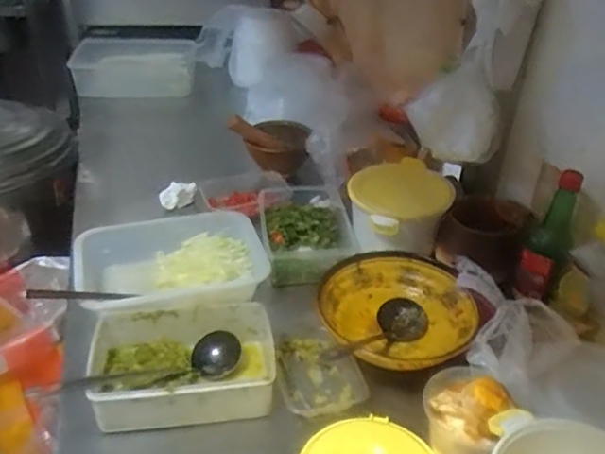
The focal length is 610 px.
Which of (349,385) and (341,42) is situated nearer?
(349,385)

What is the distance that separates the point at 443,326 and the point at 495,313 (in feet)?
0.37

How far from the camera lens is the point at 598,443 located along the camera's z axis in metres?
0.66

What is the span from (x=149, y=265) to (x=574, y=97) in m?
0.77

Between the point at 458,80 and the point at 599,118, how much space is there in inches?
9.24

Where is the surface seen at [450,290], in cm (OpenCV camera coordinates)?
(22.6, 9.7, 93.3)

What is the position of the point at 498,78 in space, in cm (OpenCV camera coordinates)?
(31.7, -24.1, 98.9)

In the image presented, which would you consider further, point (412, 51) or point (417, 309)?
point (412, 51)

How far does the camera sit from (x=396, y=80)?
4.627 ft

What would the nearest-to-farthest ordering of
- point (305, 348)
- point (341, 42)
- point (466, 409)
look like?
point (466, 409) → point (305, 348) → point (341, 42)

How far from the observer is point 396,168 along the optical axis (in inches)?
44.36

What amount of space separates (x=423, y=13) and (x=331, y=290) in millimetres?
635

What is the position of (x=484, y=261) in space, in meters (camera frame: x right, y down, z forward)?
(0.302, 0.057, 1.014)

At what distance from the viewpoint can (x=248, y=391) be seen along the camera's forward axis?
0.77 meters

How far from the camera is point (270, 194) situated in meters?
1.23

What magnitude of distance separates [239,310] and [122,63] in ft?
4.70

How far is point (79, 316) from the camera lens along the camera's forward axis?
975 mm

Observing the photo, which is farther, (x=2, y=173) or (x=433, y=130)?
(x=2, y=173)

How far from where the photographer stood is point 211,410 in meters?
0.79

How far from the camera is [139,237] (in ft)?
3.60

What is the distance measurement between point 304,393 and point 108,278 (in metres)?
0.44

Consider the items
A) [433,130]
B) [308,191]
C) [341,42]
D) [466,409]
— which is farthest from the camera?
[341,42]

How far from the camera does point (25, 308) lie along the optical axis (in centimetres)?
130.0
